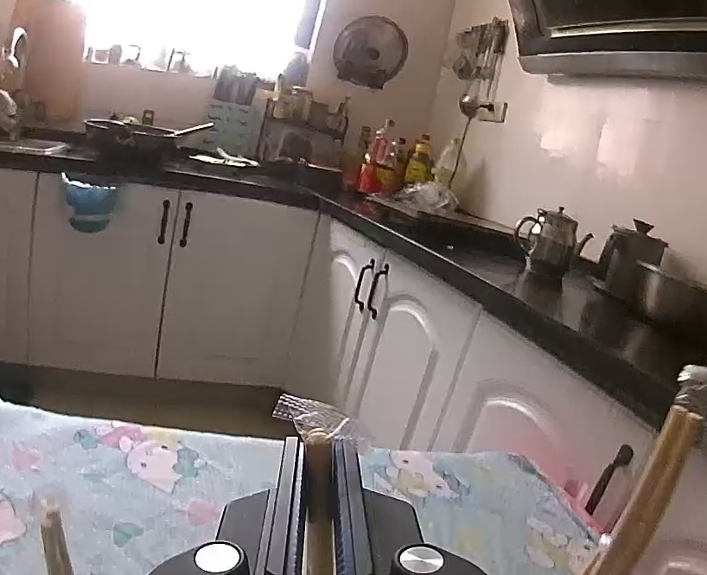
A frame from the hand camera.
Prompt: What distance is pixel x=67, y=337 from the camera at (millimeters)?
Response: Around 1395 mm

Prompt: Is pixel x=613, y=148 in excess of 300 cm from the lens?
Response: No

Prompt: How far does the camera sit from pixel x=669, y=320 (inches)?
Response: Around 32.4 in

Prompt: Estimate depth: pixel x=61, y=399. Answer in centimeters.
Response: Around 134.1 cm

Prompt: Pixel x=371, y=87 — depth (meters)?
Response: Around 2.027 m

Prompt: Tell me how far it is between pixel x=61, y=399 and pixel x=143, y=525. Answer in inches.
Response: Around 47.1 in

